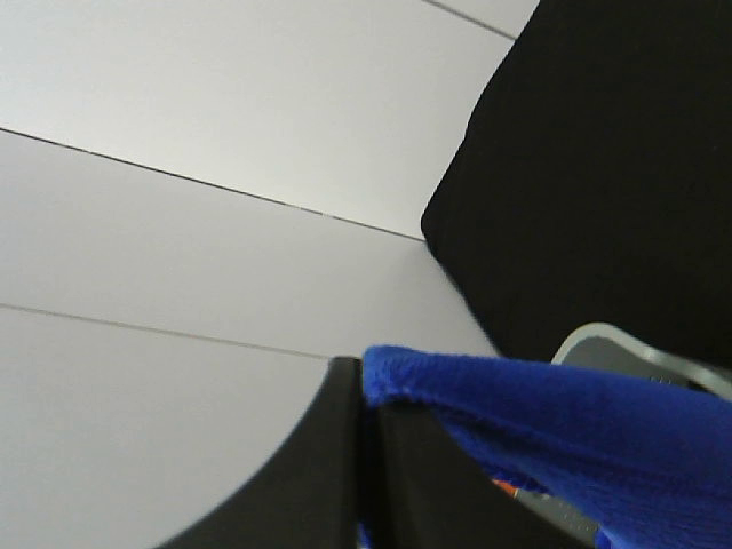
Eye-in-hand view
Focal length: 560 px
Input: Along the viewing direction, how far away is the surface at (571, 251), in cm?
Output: approx. 75.2 centimetres
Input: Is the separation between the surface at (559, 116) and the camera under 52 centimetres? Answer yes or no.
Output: no
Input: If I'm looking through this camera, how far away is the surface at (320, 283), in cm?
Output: approx. 81.0 centimetres
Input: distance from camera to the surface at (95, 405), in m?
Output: approx. 0.483 metres
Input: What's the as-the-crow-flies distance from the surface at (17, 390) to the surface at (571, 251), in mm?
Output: approx. 637 millimetres
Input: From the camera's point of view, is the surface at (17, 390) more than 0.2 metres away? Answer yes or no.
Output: yes
